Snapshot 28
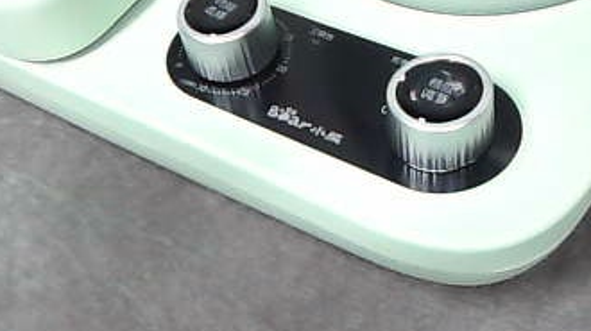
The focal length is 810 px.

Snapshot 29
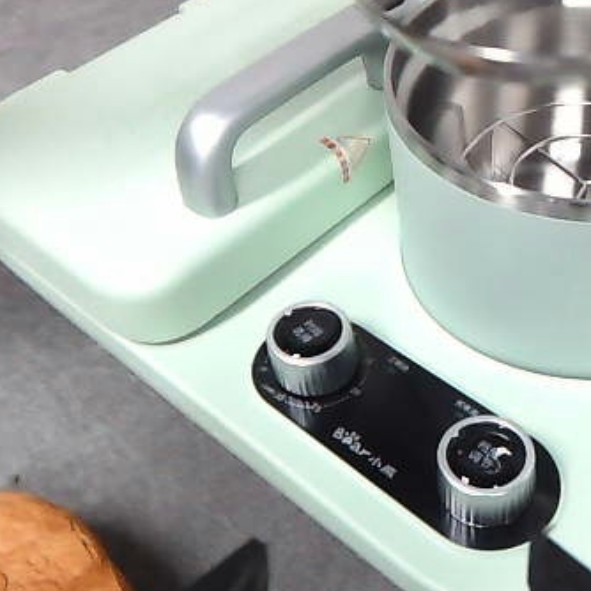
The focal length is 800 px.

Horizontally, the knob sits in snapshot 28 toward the right.
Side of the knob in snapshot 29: right.
